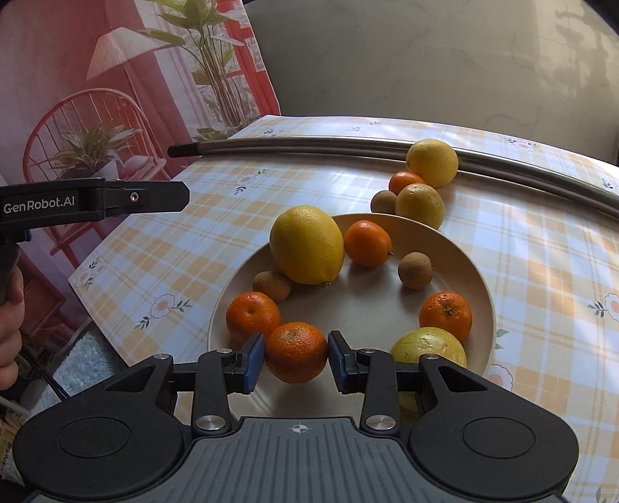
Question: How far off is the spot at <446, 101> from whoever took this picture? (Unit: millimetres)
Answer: About 1097mm.

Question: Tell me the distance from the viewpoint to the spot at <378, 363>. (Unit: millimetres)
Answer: Its depth is about 85mm.

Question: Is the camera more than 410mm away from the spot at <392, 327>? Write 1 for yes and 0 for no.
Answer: 0

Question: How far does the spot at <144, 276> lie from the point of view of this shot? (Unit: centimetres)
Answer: I'd estimate 31.8cm.

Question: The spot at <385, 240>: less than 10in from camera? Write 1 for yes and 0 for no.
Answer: 1

